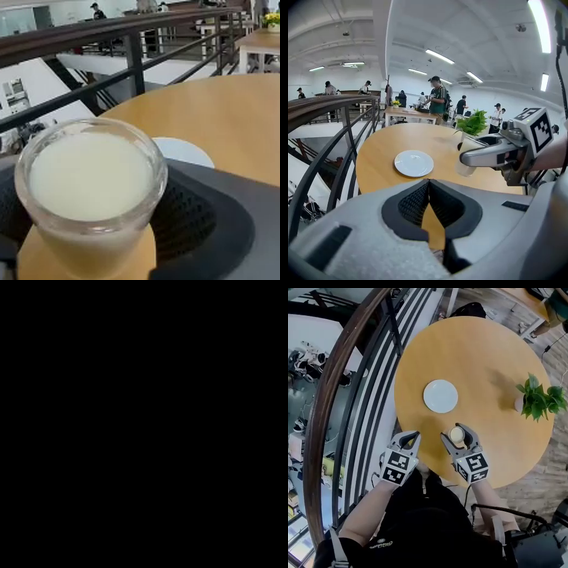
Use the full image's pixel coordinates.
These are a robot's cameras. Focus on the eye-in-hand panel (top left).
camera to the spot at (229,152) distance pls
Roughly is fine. 33 centimeters
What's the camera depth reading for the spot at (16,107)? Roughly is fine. 604 centimeters
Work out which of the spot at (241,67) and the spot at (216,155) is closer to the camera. The spot at (216,155)
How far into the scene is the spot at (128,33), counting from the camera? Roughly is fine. 64 centimeters
